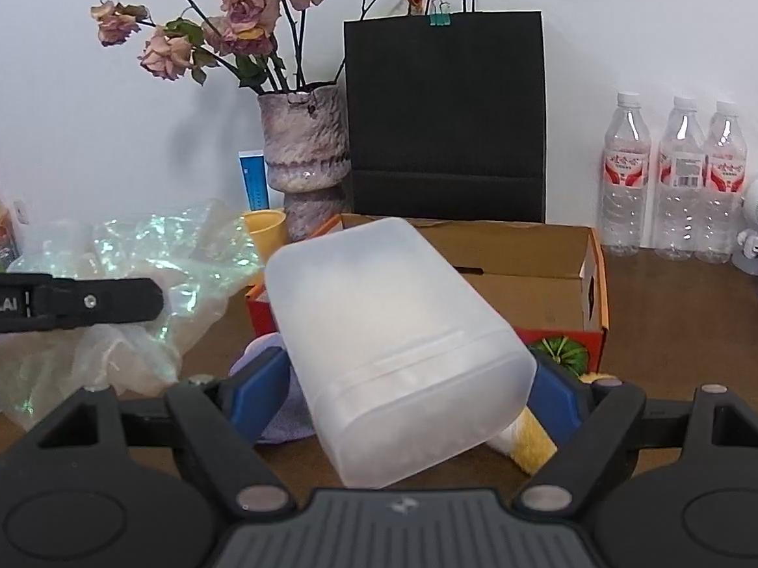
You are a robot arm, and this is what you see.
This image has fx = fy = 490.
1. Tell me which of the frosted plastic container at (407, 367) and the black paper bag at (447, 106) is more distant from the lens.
The black paper bag
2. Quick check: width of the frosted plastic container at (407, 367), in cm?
5.4cm
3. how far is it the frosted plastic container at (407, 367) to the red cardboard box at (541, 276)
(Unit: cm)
51.1cm
